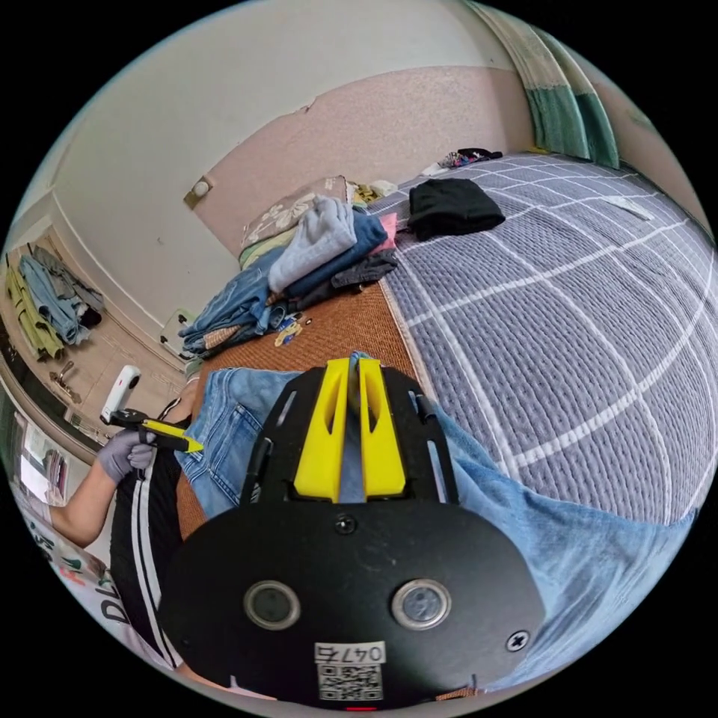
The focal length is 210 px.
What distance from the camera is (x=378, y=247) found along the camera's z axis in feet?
1.381

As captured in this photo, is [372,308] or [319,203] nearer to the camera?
[372,308]

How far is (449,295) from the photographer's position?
0.312m

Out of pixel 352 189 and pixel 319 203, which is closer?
pixel 319 203

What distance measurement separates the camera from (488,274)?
0.300 meters

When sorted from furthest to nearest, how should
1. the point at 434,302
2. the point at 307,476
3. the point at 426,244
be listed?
the point at 426,244
the point at 434,302
the point at 307,476

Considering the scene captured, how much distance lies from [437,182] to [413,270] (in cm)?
48.2

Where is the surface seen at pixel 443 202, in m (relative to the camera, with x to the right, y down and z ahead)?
(0.213, -0.427, 0.428)

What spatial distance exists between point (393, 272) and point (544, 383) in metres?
0.346

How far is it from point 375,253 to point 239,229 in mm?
1154

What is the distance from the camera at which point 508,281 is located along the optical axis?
276mm

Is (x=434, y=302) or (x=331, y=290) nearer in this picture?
(x=434, y=302)

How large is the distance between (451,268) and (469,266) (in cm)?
3.4

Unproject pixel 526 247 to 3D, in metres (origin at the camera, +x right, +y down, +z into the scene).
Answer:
(0.321, -0.230, 0.293)

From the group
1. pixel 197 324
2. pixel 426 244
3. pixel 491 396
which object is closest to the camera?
pixel 491 396

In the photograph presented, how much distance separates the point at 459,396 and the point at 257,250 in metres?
0.887

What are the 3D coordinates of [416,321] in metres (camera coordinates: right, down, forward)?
(0.086, -0.068, 0.316)

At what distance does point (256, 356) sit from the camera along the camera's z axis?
50.5 centimetres

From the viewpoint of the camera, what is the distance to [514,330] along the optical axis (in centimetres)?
23.6

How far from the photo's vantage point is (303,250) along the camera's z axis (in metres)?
0.452

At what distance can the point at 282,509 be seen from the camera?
0.156 feet

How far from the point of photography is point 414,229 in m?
0.449

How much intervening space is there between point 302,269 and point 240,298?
24.1cm
